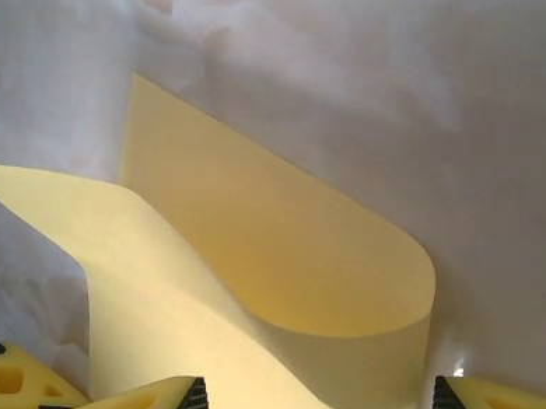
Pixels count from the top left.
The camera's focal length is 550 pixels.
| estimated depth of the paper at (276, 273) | 11.8 centimeters |
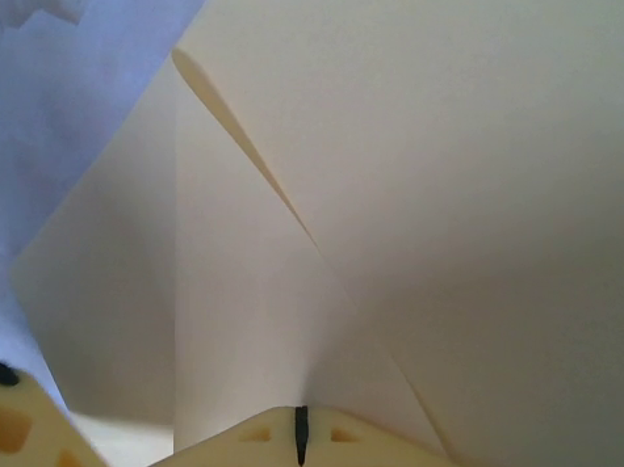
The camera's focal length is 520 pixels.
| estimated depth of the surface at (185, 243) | 10.6 centimeters |
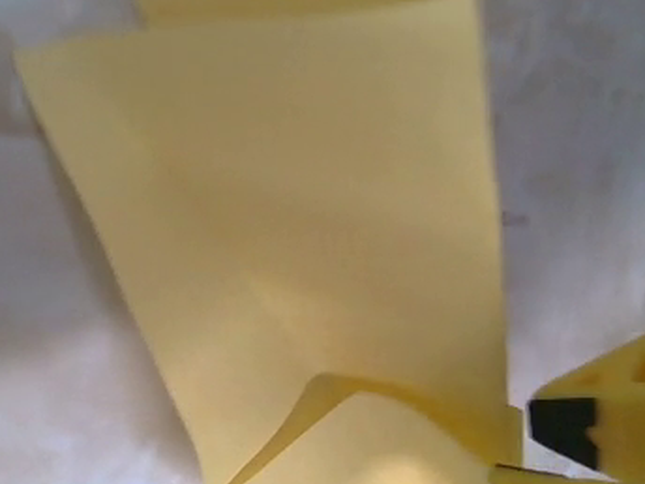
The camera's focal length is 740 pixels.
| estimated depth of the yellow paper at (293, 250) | 16.9 centimeters |
